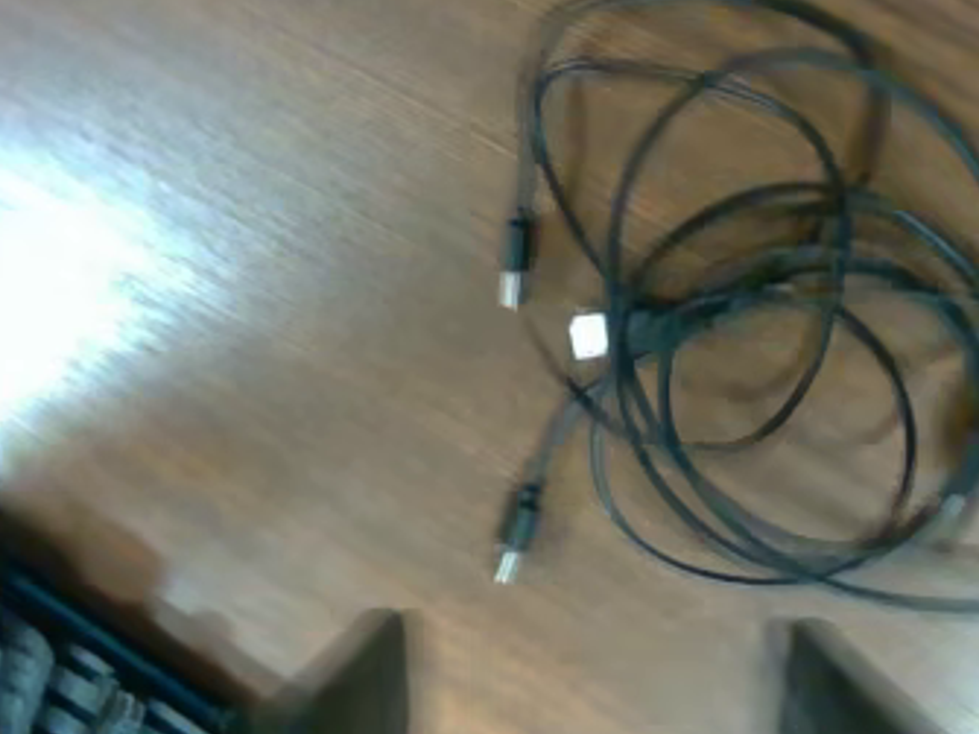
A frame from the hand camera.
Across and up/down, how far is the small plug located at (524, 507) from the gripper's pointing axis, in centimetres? left 2.9cm; down 13.0cm
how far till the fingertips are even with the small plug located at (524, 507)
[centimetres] 20.4cm
